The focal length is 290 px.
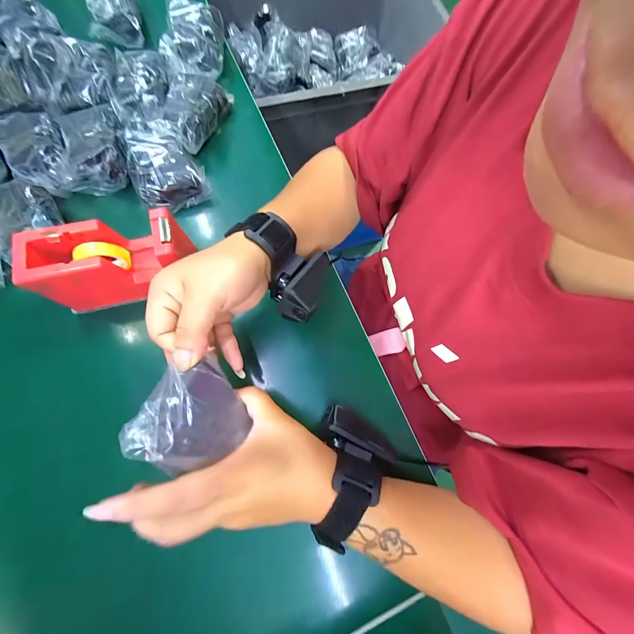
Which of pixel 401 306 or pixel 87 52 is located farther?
pixel 87 52

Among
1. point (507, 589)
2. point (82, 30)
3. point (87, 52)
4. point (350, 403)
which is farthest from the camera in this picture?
point (82, 30)

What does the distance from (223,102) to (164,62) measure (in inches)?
3.44

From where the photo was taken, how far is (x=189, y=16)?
377 millimetres

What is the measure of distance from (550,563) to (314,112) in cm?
68.7

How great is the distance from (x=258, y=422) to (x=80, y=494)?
0.773ft

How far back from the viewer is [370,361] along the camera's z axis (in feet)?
1.061

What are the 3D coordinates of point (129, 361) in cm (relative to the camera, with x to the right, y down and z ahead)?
(-23.2, 5.5, 35.7)

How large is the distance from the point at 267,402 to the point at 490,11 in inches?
11.58

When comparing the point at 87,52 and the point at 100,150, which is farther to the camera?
the point at 87,52

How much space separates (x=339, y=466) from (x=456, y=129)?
253 mm

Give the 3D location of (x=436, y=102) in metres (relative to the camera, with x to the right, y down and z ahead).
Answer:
(0.087, -0.156, 0.210)

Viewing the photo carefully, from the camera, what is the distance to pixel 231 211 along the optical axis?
1.500 ft

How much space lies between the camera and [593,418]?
14.5 cm

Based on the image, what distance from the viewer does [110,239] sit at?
0.895 feet

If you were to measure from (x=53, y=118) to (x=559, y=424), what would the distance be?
0.551 meters

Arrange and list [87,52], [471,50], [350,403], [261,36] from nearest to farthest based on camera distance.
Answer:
[471,50] < [350,403] < [87,52] < [261,36]

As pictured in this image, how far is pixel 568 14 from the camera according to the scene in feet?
0.482

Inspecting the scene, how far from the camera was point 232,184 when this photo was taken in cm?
43.4

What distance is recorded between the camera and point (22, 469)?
0.286 m

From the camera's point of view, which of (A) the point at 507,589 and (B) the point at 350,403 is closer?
(A) the point at 507,589

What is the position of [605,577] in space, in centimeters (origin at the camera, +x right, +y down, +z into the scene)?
(15.2, 13.7, 15.1)

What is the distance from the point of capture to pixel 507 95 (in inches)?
6.70
